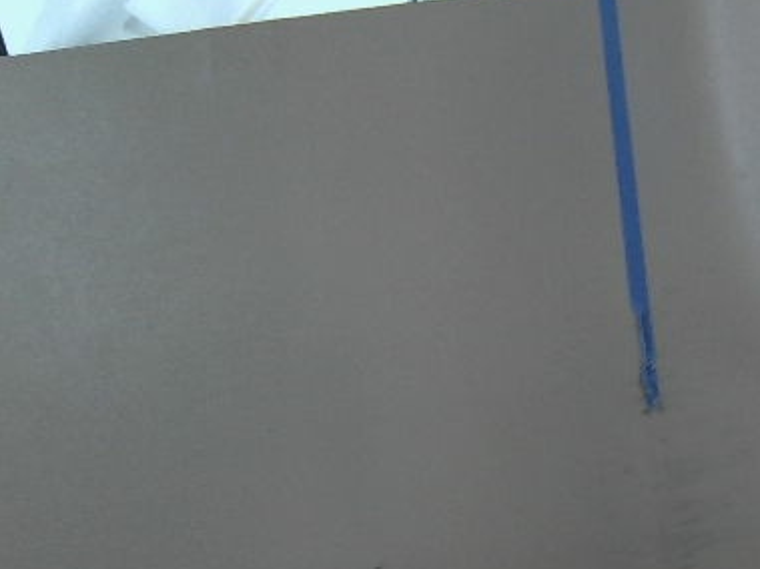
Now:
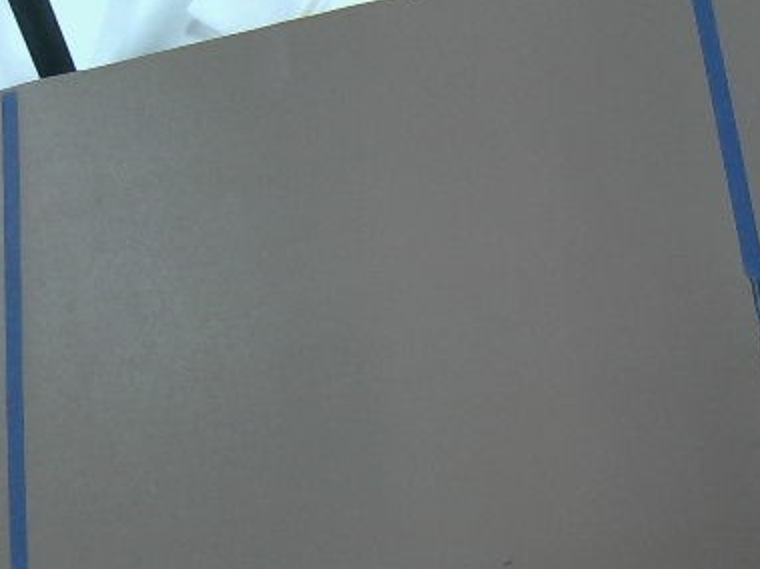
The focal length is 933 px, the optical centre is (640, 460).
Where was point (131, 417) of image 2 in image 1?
[20, 400]
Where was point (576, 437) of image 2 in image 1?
[457, 451]
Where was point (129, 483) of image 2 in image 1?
[11, 465]
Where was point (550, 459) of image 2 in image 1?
[429, 471]
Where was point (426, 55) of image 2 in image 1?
[345, 72]
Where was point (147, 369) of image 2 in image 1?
[40, 354]
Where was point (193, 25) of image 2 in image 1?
[131, 21]
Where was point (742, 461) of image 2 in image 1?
[614, 486]
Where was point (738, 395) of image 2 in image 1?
[615, 422]
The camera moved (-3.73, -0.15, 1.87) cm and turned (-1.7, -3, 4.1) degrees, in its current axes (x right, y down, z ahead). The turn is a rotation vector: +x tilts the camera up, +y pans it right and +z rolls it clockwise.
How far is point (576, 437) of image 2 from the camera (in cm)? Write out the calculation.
Same point in image 1: (457, 451)
Lens distortion: small
Corrected for the turn = (457, 451) rotated by (1.7, 3, -4.1) degrees = (506, 435)
Disparity in x = 506 − 576 = -70 px
Pixels from centre = 506 − 640 = -134 px
Depth = (focal length × move right − pixels from centre × move ahead) ÷ disparity = (933 × (-3.73) − (-134) × 1.87) ÷ (-70) = (-3480.09 − (-250.58)) ÷ (-70) = -3229.51 ÷ (-70) = 46.1 cm
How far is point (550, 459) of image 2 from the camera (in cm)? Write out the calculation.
Same point in image 1: (429, 471)
Lens distortion: small
Corrected for the turn = (429, 471) rotated by (1.7, 3, -4.1) degrees = (480, 457)
Disparity in x = 480 − 550 = -70 px
Pixels from centre = 480 − 640 = -160 px
Depth = (focal length × move right − pixels from centre × move ahead) ÷ disparity = (933 × (-3.73) − (-160) × 1.87) ÷ (-70) = (-3480.09 − (-299.2)) ÷ (-70) = -3180.89 ÷ (-70) = 45.4 cm
